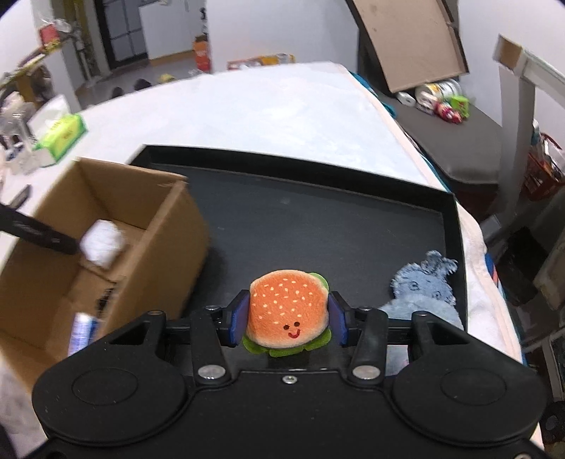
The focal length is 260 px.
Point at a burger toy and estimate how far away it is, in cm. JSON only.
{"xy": [288, 314], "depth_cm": 12.0}
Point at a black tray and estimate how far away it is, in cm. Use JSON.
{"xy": [318, 219], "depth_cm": 27.9}
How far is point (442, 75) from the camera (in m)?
0.57
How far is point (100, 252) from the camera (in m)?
0.21
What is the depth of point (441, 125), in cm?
50.4
